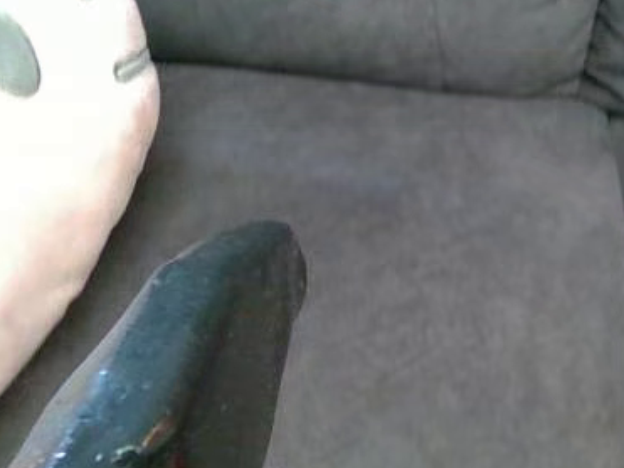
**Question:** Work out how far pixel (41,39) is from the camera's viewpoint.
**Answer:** 329 mm

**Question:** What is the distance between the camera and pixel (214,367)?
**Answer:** 65 mm

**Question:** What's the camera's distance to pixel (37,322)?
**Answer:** 330 mm

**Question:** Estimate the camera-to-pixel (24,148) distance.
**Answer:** 317 mm

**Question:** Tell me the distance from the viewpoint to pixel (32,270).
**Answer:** 319 mm

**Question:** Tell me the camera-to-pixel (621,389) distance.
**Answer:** 342 mm

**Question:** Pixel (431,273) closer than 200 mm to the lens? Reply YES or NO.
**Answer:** NO

